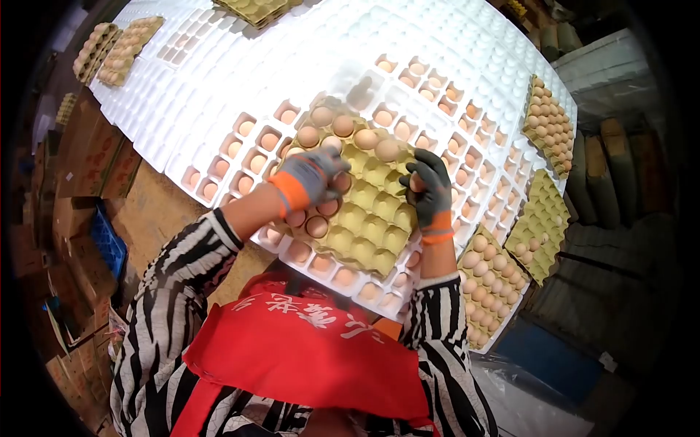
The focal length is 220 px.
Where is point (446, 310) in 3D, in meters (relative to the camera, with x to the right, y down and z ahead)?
(0.153, 0.159, 0.313)

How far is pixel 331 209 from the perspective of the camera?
1.432 feet

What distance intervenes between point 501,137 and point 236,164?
701mm

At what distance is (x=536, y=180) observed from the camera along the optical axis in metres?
0.511

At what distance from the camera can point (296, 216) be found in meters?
0.415

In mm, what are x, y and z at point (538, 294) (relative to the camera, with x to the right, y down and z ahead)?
(2022, 892, 1653)

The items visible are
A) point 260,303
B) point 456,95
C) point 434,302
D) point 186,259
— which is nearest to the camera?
point 186,259

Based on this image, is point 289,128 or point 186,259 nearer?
point 186,259

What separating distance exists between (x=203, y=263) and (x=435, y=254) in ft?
1.139

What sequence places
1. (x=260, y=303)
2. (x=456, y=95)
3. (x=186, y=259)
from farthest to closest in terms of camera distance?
(x=456, y=95) > (x=260, y=303) > (x=186, y=259)

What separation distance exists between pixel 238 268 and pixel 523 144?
1.595 meters

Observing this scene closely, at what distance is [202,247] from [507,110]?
810mm

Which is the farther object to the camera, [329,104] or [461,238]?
[461,238]

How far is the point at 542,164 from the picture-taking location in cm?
53.9

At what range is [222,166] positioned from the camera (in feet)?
1.463

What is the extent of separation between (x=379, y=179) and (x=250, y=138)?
0.970 ft

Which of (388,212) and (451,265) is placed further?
(388,212)

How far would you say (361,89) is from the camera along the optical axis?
1.476ft

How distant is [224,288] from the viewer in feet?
4.129

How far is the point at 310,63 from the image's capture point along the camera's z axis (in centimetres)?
44.5

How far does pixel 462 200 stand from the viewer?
1.663 ft

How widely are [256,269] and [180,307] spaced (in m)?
1.161

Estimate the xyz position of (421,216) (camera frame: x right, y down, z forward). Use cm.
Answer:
(11.6, 0.8, 35.8)
